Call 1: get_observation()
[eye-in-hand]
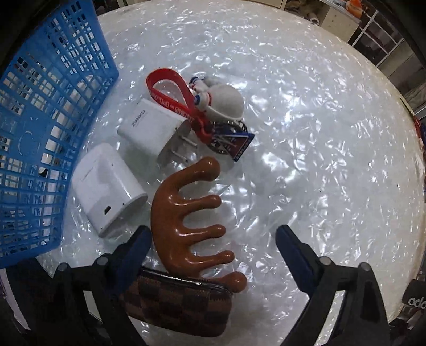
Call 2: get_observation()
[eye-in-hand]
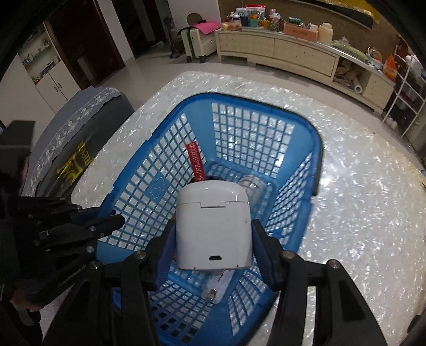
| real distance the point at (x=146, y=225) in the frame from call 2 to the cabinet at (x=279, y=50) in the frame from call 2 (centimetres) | 162.1 |
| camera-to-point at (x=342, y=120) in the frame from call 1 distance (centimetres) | 17.9 |
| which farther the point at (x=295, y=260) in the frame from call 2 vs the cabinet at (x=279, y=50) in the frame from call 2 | cabinet at (x=279, y=50) in the frame from call 2 |
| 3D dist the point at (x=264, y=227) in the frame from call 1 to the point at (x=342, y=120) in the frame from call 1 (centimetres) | 19.9 |
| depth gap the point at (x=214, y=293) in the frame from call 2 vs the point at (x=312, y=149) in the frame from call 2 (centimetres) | 4.4 |
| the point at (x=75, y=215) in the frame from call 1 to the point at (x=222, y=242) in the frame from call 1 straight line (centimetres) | 19.6 |
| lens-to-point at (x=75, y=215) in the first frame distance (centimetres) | 15.9 |
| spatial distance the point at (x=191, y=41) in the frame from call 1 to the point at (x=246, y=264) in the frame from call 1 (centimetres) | 33.4 |
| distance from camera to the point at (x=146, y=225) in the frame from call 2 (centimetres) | 25.2 |
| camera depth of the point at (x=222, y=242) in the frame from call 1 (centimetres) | 15.7 |
